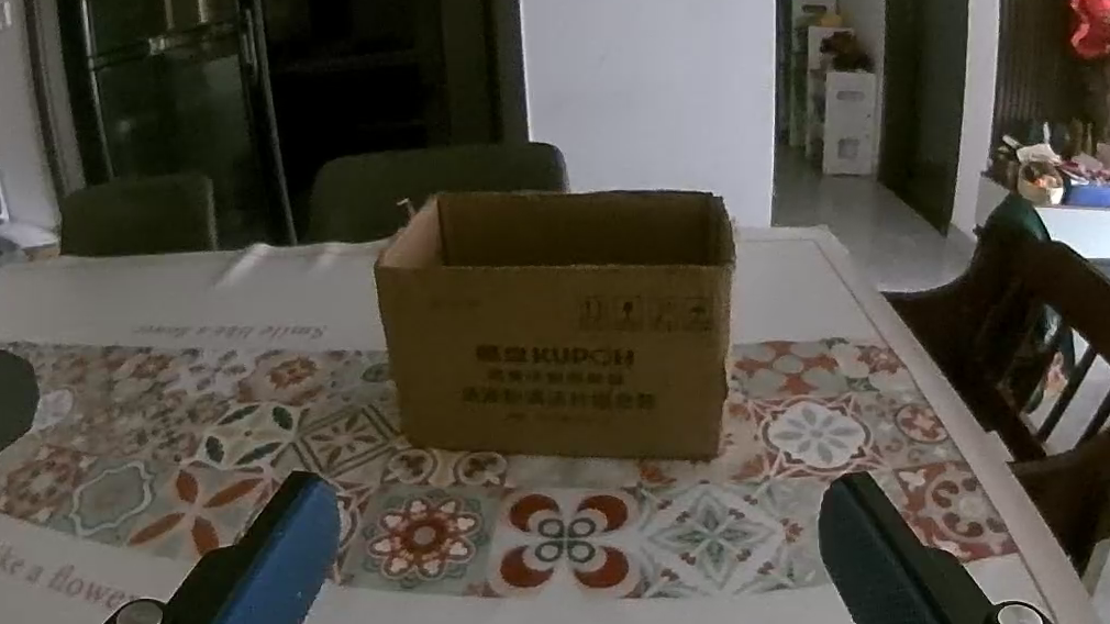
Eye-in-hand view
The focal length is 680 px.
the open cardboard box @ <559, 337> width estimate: 22 centimetres
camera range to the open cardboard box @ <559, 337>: 42 centimetres
